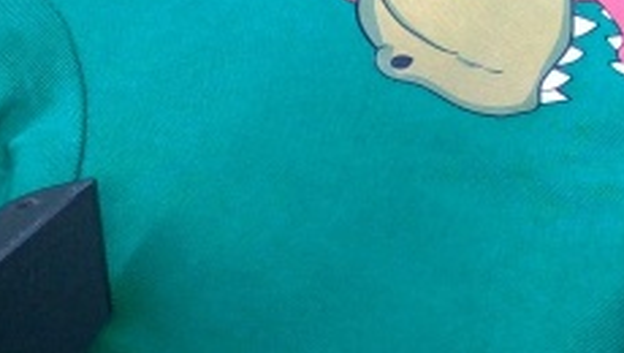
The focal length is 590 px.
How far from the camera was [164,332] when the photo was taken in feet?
0.309

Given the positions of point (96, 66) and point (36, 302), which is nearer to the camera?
point (36, 302)

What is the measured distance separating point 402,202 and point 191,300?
3.9 cm

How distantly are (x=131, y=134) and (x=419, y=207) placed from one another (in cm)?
5.3

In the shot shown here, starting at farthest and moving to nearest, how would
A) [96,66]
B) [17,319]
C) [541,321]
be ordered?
[96,66] → [541,321] → [17,319]

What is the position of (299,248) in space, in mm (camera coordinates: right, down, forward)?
(-2, 12, 99)

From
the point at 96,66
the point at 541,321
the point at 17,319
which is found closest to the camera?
the point at 17,319

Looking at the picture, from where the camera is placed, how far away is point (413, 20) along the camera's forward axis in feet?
0.390

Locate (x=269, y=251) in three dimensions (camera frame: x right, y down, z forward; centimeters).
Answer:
(-0.7, 1.2, 9.9)

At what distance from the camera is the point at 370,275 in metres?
0.097

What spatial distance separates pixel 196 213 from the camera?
0.102 m

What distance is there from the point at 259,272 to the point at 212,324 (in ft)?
0.035

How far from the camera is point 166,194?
0.103 meters

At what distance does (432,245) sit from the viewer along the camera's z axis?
9.8 centimetres

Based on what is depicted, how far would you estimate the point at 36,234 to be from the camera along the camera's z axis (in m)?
0.069

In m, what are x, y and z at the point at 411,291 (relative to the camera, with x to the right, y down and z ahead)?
(0.016, 0.019, 0.095)

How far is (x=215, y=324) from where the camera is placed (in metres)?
0.095

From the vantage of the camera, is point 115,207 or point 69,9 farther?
point 69,9

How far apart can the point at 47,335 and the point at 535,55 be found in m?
0.097

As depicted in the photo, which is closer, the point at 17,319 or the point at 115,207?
the point at 17,319

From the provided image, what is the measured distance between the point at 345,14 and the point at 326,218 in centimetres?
4.5

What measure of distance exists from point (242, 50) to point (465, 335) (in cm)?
6.7

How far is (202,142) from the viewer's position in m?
0.108
